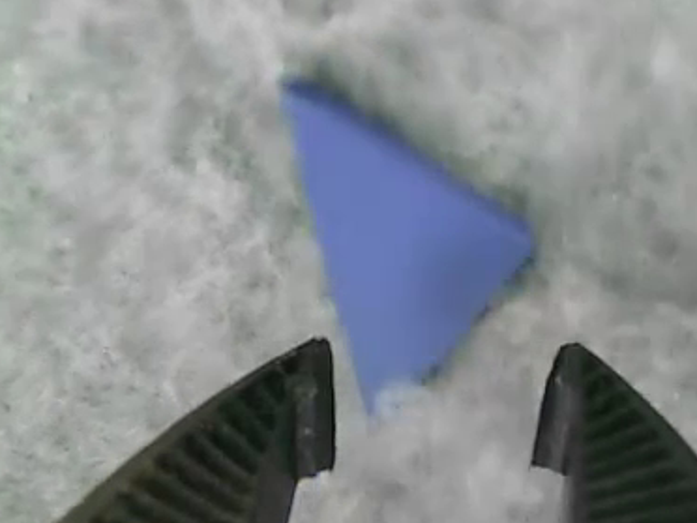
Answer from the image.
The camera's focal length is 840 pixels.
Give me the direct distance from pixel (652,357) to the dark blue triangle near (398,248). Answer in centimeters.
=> 5.1 centimetres
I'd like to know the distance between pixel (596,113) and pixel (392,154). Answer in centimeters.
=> 3.2 centimetres
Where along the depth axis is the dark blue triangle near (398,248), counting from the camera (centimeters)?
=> 14.0 centimetres
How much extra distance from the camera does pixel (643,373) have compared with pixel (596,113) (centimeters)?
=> 2.3 centimetres
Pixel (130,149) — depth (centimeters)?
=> 14.1 centimetres
